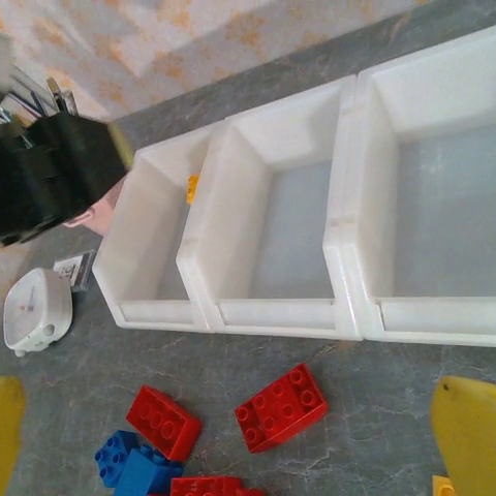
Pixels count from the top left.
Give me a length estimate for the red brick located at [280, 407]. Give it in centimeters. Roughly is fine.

6cm

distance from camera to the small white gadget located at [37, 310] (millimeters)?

487mm

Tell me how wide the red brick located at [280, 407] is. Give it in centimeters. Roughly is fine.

4cm

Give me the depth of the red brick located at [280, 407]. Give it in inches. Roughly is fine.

11in

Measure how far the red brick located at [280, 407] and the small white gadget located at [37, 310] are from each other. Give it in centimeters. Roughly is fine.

34cm

